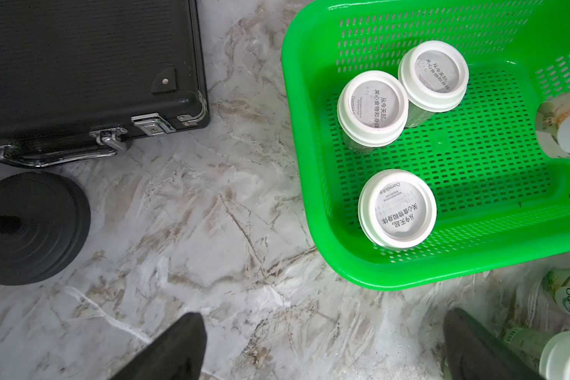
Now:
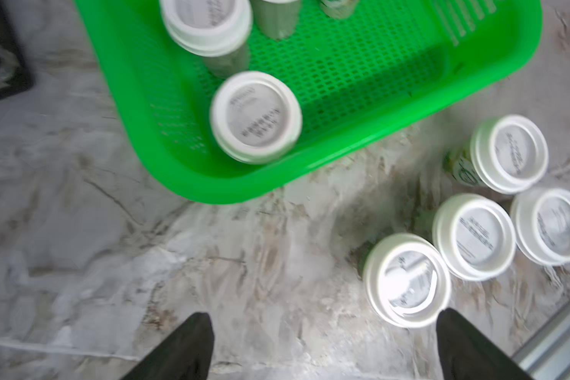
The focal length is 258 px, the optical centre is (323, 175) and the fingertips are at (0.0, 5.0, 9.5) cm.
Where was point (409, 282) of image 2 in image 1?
out of view
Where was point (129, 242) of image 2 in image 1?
[248, 275]
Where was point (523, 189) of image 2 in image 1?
out of view
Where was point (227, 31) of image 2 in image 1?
[388, 133]
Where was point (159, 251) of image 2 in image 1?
[270, 291]
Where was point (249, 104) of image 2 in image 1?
[394, 196]
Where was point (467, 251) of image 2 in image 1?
out of view
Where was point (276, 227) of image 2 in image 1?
[373, 299]
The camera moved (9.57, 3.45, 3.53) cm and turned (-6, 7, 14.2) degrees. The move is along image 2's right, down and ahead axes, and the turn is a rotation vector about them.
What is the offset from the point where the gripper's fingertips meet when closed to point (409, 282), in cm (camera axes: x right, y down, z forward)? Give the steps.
Same point in image 1: out of view, so can't triangulate
Estimated depth ≈ 20.9 cm
Right of the camera ≈ 6.9 cm
Down from the camera ≈ 8.1 cm
From the fingertips = (right, down, depth) − fingertips = (6.9, 8.1, 20.9) − (0.0, 5.0, 9.5) = (6.9, 3.1, 11.4) cm
Would the fingertips close on that exact spot? no
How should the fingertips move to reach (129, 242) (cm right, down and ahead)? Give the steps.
Same point in image 1: (248, 275)
Lens distortion: small
With the camera's turn undone = (248, 275) rotated by (6, -7, -14.2) degrees = (240, 267)
Parallax in x = 240 − 129 = 111 px
Pixels from centre = 240 − 323 = -83 px
Depth = (focal length × move right − pixels from centre × move ahead) / parallax = (258 × 9.57 − (-83) × 3.53) / 111 = (2469.06 − (-292.99)) / 111 = 2762.05 / 111 = 24.9 cm
Right of the camera ≈ -18.8 cm
Down from the camera ≈ 6.0 cm
From the fingertips = (right, down, depth) − fingertips = (-18.8, 6.0, 24.9) − (0.0, 5.0, 9.5) = (-18.8, 1.0, 15.4) cm
Would the fingertips close on that exact spot? no
